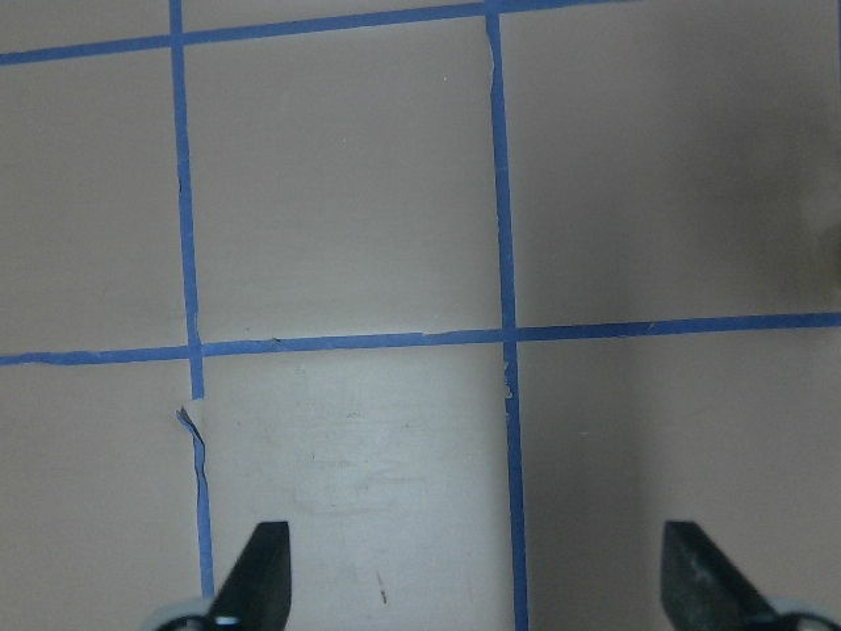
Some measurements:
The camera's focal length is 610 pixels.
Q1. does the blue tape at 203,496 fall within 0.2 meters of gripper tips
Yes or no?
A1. No.

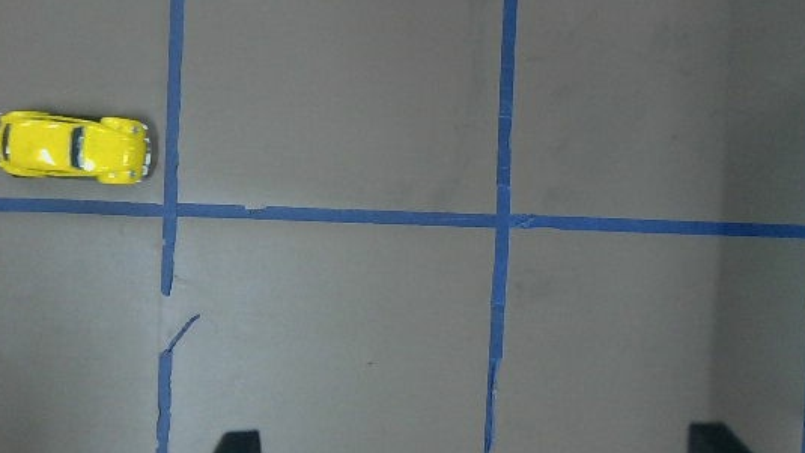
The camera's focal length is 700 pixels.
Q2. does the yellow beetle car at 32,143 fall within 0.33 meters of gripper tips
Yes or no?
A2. No.

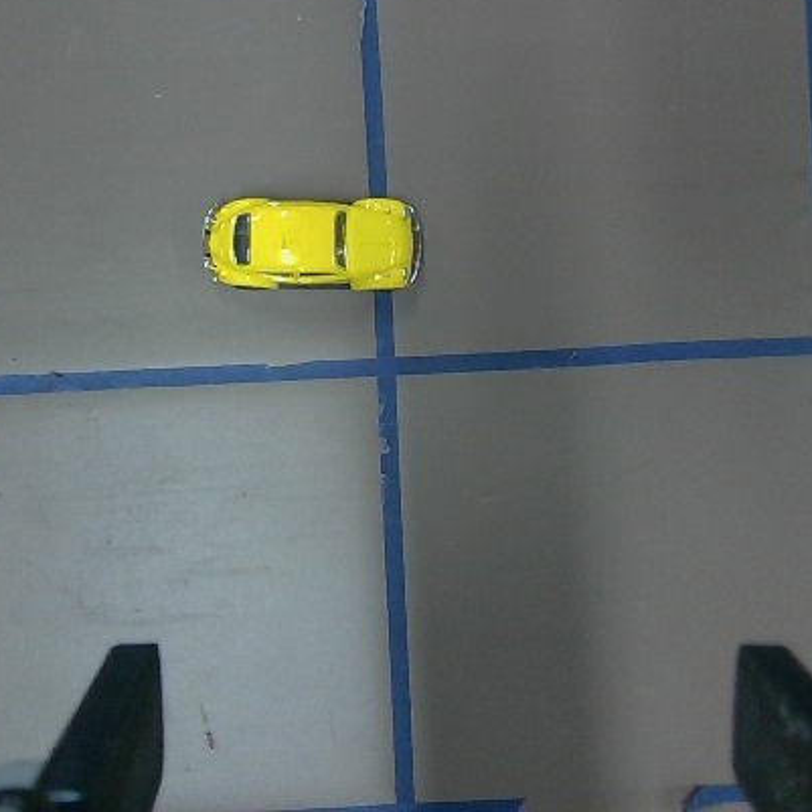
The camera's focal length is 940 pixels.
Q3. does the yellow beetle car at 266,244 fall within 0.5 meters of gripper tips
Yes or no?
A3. Yes.

